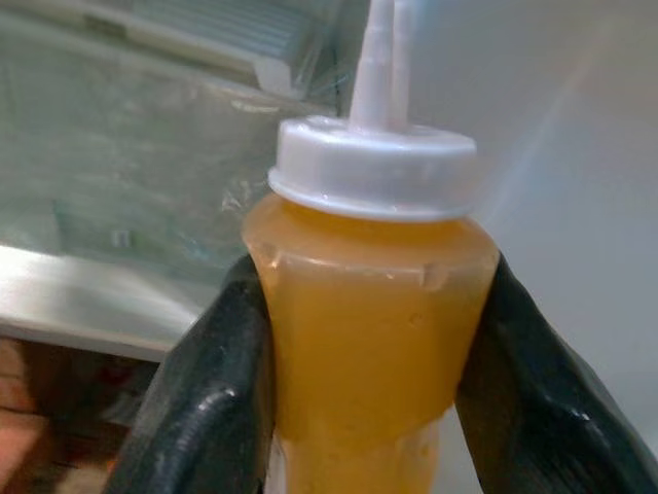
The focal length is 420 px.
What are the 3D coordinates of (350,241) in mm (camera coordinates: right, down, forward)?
(3, 0, 61)

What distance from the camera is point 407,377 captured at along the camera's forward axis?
0.219 ft

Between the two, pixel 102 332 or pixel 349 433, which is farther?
pixel 102 332

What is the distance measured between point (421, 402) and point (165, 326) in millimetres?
357

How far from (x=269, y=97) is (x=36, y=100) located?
0.587 ft

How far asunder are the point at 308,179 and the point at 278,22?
0.398 metres

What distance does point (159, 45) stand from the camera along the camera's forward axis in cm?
28.4

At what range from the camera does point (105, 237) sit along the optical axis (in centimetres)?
39.3

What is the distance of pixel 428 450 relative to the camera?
78 mm

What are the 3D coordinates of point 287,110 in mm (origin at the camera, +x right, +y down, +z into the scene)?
(-30, -98, 307)

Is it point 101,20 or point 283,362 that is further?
point 101,20

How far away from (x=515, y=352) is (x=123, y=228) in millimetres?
394

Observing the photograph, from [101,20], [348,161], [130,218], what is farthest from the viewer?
[130,218]

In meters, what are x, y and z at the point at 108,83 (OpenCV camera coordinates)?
(-0.161, -0.116, 0.302)

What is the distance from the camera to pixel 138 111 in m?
0.315

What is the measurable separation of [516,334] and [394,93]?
41 millimetres

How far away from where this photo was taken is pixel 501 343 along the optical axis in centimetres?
6.3

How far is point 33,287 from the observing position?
37.2 centimetres

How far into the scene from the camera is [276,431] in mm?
77

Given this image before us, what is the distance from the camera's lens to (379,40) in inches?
2.28

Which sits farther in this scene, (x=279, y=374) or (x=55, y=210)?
(x=55, y=210)

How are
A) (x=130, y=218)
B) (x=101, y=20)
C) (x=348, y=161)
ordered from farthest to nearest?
(x=130, y=218) > (x=101, y=20) > (x=348, y=161)
